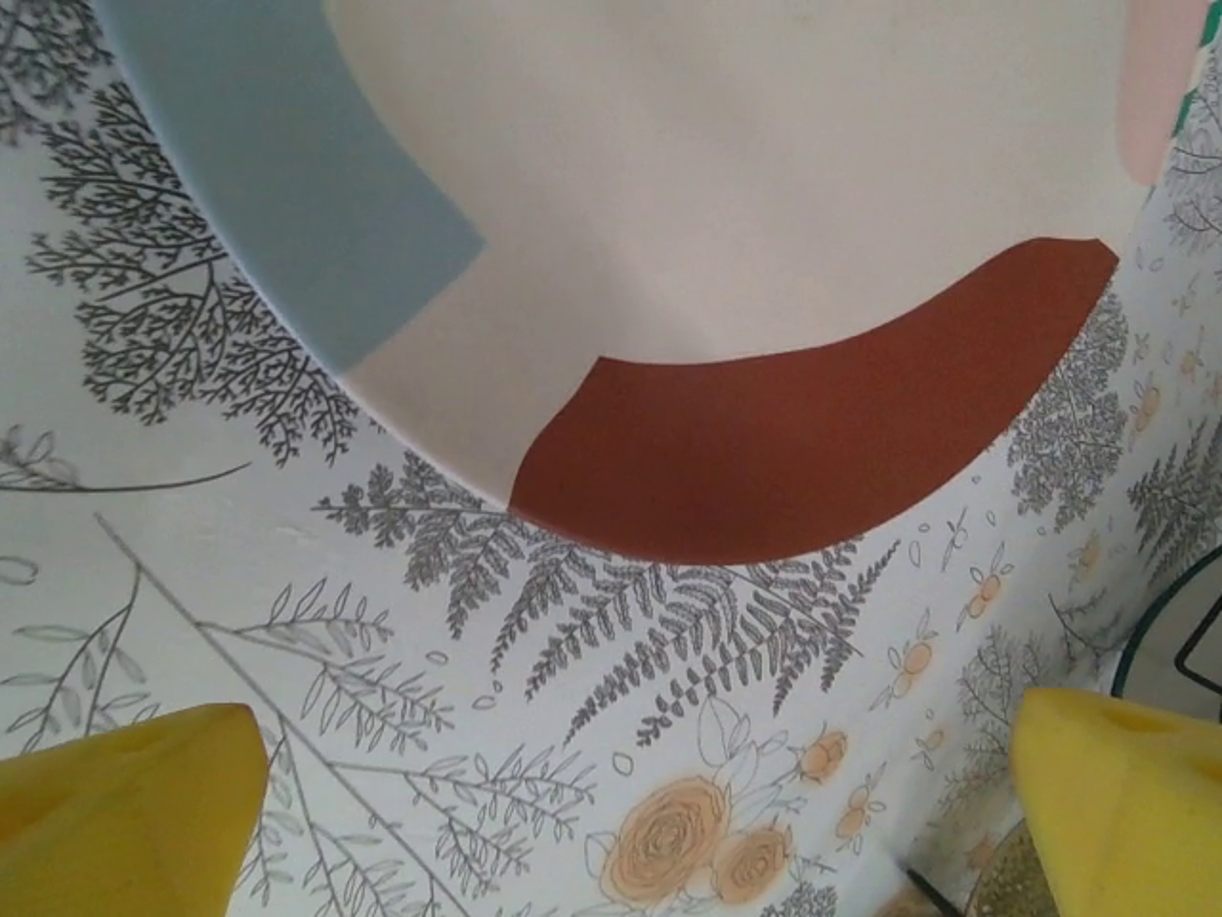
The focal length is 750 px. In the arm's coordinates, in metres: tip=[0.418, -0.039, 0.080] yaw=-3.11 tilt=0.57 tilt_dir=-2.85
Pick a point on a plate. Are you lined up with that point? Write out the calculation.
Plate: pixel (701, 277)
Going straight down, the gripper lands at: (457, 553)
Error right in the picture ≈ 0.051 m
Error up in the picture ≈ 0.050 m
Picture right, in the arm's axes = (cos(yaw), sin(yaw)) = (cos(-3.11), sin(-3.11)) = (-1.000, -0.032)
Picture up, in the arm's axes = (-sin(yaw), cos(yaw)) = (0.032, -1.000)
Move = error right · picture right + error up · picture up = 0.051 · (-1.000, -0.032) + 0.050 · (0.032, -1.000) = (-0.049, -0.052) m
Goal = tip + move = (0.418, -0.039) + (-0.049, -0.052) = (0.369, -0.091) m
Distance to move = √((-0.049)² + (-0.052)²) = 0.071 m
Lined up (within 0.02 m)? 0.071 ≥ 0.02, so no
